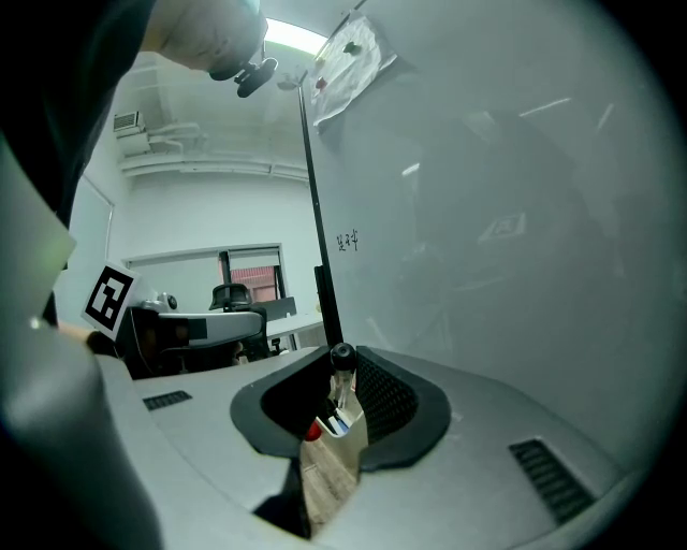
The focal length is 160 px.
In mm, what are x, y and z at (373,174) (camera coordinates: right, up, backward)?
(35, 119, -182)

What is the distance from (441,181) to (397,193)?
1.93 inches

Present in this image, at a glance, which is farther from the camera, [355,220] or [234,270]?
[234,270]

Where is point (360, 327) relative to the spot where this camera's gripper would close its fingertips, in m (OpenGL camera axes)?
(0.031, -0.034, -0.134)

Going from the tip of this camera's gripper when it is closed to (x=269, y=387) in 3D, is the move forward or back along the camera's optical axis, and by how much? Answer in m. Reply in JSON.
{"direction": "back", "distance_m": 0.051}

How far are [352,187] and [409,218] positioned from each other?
0.335ft

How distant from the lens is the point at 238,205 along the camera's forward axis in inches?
77.73

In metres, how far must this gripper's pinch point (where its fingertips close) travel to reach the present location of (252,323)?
0.101

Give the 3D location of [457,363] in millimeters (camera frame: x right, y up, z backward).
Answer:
(113, -92, -129)

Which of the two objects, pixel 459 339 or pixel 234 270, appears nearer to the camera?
pixel 459 339

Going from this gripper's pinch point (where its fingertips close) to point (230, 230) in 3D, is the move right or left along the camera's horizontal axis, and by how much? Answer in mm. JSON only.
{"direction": "left", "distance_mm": 1549}

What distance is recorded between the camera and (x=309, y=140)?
0.958 ft

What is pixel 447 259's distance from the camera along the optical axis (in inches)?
5.19

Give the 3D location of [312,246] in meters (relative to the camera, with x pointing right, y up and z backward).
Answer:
(-0.503, 0.385, -2.548)

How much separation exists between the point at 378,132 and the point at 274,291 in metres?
2.497

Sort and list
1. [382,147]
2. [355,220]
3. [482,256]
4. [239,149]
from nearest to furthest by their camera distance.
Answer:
[482,256]
[382,147]
[355,220]
[239,149]

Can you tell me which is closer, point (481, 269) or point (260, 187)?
point (481, 269)

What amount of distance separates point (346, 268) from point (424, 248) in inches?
5.00

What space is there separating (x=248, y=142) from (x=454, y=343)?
9.521ft

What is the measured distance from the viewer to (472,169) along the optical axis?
0.099 m

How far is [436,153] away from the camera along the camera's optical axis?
11.9cm

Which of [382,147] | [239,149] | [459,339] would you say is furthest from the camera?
[239,149]

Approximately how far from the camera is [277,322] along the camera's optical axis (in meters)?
1.831

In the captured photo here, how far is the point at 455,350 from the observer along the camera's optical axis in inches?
5.16

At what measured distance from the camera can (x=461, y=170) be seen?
0.107 m

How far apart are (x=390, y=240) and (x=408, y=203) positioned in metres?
0.045

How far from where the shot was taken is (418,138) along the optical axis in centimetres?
12.8
